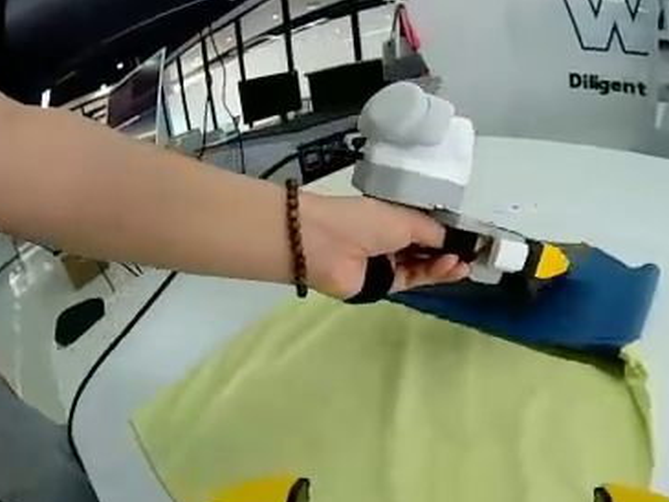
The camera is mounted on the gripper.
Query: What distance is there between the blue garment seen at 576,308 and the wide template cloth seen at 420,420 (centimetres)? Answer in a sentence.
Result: Between the blue garment seen at 576,308 and the wide template cloth seen at 420,420, the distance is 16.4 cm.
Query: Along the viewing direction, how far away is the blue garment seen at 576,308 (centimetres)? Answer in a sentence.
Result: In this image, the depth of the blue garment seen at 576,308 is roughly 26.8 cm.
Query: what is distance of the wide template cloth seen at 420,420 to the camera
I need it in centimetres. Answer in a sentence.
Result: Looking through the camera, the wide template cloth seen at 420,420 is about 22.0 cm away.
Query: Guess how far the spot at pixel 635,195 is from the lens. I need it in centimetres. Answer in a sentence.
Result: The range from the camera to the spot at pixel 635,195 is 49.8 cm.
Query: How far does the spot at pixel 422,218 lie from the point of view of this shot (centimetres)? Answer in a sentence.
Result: The spot at pixel 422,218 has a depth from the camera of 23.3 cm.
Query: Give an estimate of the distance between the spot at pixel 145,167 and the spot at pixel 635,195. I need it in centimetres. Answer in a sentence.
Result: The real-world distance between the spot at pixel 145,167 and the spot at pixel 635,195 is approximately 66.8 cm.
